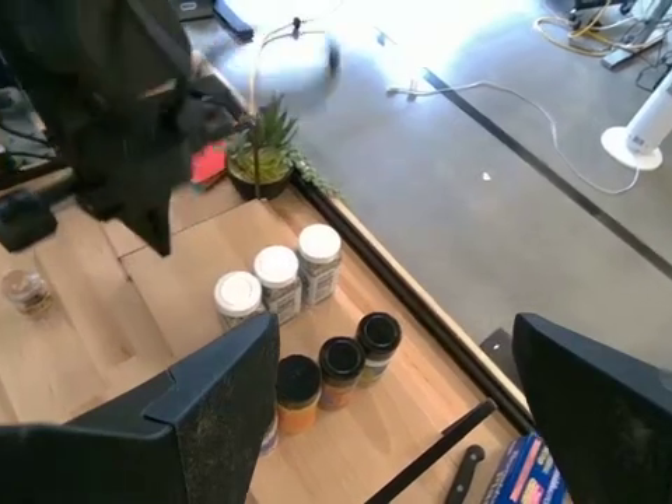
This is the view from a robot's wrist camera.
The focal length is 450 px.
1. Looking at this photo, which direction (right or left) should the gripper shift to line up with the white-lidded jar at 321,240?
left
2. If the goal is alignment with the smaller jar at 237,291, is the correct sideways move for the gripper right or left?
left
